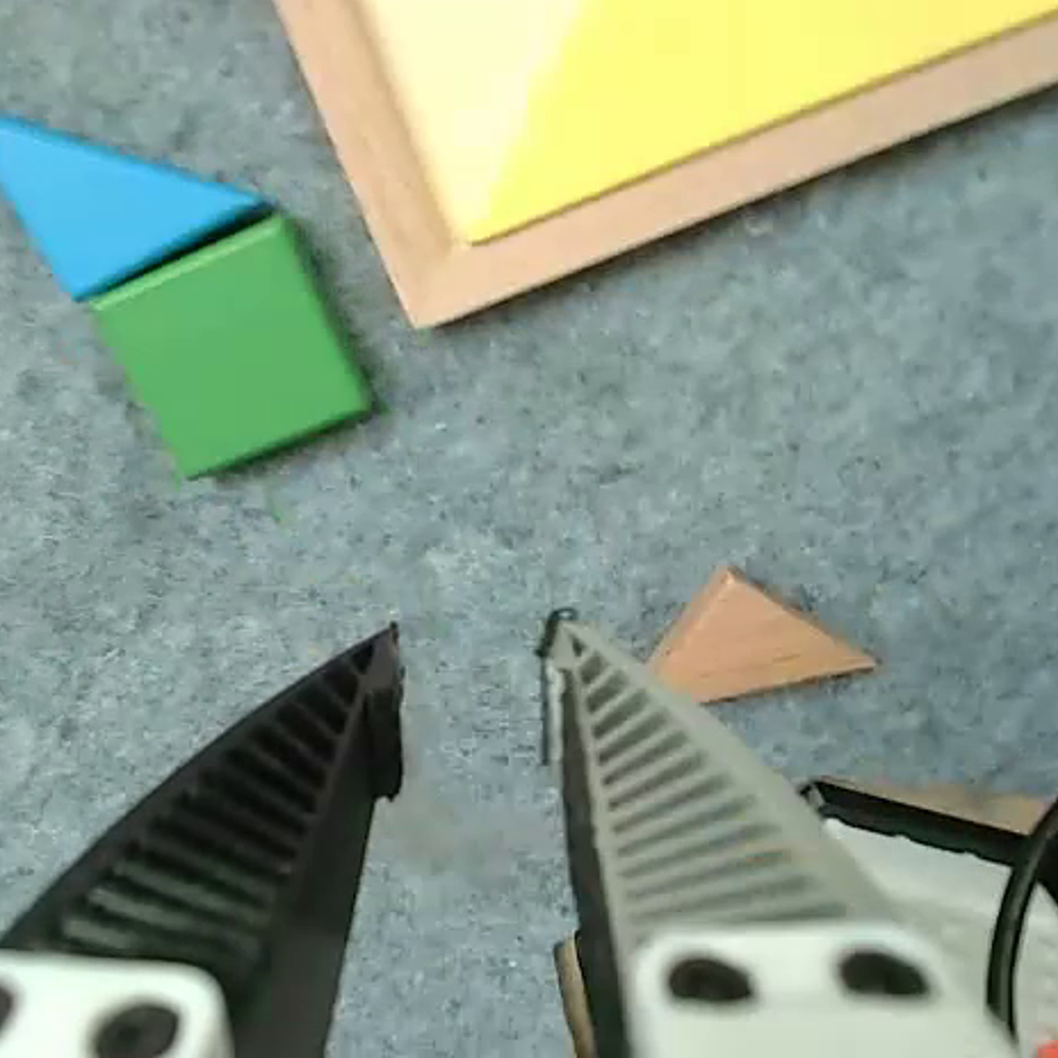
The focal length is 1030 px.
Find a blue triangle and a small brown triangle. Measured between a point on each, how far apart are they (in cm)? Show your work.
Blue triangle: at (101, 192), depth ≈ 15.9 cm
Small brown triangle: at (751, 639), depth ≈ 18.6 cm
Difference across the image ≈ 13.0 cm
Depth difference = 18.6 − 15.9 = 2.7 cm
Distance = √(difference across the image² + depth difference²) = √(13.0² + 2.7²) = 13.3 cm
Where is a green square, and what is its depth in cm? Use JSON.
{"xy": [231, 340], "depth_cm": 16.7}
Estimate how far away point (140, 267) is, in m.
0.163
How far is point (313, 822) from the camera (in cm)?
9.8
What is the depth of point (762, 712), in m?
0.203
